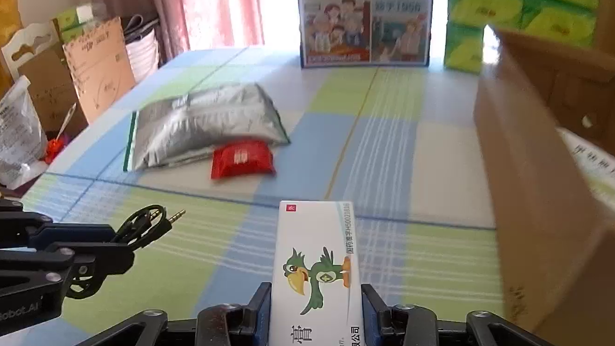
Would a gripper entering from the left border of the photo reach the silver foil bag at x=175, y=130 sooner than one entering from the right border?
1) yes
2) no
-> 1)
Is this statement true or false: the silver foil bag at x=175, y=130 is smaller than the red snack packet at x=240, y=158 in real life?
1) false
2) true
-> 1)
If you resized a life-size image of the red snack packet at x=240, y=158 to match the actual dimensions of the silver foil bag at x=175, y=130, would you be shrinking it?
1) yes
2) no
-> 2)
